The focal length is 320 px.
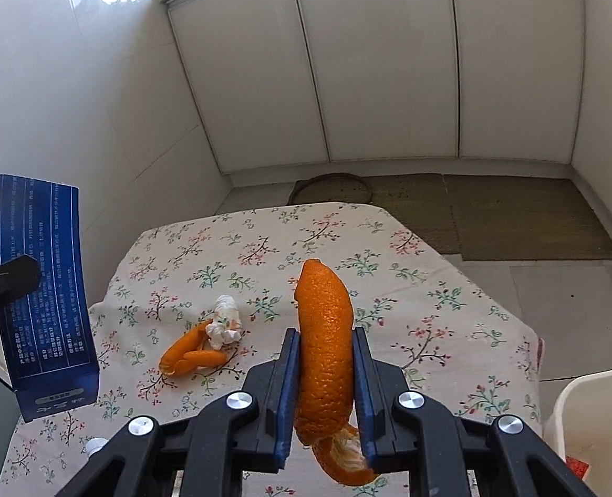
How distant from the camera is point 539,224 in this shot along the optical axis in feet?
2.359

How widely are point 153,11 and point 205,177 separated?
59.1cm

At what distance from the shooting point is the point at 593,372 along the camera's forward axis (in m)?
0.400

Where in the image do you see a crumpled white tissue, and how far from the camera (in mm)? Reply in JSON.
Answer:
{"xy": [227, 320], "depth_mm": 331}

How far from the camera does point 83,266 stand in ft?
1.920

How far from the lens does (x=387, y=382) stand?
3.43 inches

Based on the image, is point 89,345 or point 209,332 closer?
point 89,345

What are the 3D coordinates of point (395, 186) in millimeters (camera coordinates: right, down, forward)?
(278, -195, 978)

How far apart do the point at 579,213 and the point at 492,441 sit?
3.347 ft

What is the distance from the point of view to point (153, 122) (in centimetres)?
78.1

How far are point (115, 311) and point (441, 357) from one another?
0.420 meters

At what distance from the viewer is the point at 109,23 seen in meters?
0.552

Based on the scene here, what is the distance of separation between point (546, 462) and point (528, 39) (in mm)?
975

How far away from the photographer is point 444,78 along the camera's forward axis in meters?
0.739

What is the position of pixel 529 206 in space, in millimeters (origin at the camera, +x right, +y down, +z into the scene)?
(649, -131, 779)

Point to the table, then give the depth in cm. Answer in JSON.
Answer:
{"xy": [437, 312], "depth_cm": 31.4}

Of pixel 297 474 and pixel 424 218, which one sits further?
pixel 424 218

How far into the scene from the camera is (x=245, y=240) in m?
0.461
